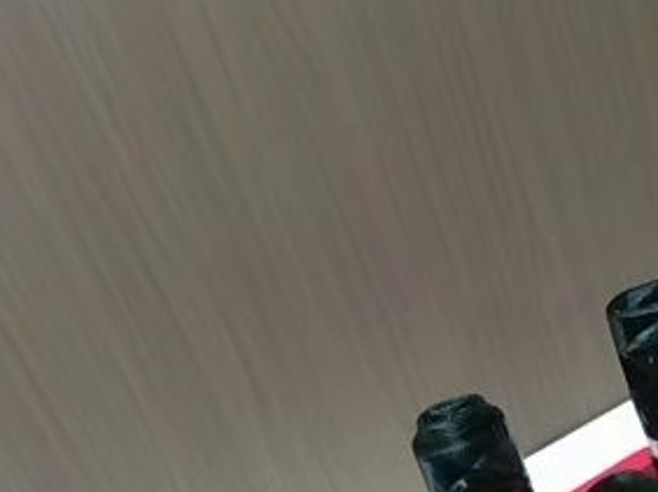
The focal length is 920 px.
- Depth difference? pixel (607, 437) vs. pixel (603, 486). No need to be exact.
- 0.33 m.
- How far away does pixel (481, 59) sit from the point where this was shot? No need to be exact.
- 0.58 m.
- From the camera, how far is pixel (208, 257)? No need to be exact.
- 0.55 m.
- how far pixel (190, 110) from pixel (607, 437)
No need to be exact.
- 0.35 m.
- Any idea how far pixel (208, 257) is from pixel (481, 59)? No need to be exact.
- 0.21 m.
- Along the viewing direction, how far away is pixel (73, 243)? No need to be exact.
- 0.53 m.
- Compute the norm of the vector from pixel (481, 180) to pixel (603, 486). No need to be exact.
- 0.32 m.
